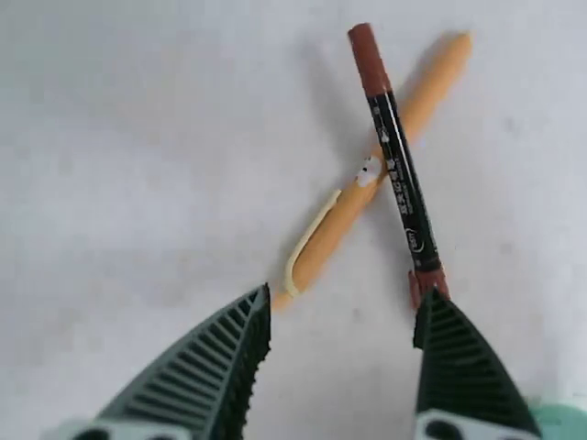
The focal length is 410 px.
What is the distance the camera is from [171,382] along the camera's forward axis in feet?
0.294

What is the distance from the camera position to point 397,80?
0.632 feet

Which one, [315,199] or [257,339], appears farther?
[315,199]

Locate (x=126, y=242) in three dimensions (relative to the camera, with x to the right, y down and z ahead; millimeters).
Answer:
(-76, 10, 187)

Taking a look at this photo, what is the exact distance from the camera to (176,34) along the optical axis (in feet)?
0.579

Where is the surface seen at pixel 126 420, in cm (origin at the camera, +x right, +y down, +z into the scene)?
(-3.2, 3.8, 8.0)

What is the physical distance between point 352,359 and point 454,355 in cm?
11.2

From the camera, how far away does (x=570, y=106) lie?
0.644ft

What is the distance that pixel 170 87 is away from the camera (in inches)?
7.01

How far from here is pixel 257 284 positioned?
19.6cm

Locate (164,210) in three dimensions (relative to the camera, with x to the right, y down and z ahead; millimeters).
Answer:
(-59, -5, 188)

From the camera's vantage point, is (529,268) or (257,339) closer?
(257,339)

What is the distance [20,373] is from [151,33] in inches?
6.46

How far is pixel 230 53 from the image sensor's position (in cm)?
18.0

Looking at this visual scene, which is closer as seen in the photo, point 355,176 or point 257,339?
point 257,339

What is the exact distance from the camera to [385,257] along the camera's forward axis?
0.201m

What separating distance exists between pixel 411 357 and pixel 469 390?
0.399ft

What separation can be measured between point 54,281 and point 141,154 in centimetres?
7.0

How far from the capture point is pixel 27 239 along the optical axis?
18.4 centimetres

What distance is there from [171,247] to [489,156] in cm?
15.4

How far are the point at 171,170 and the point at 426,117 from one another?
0.119 meters
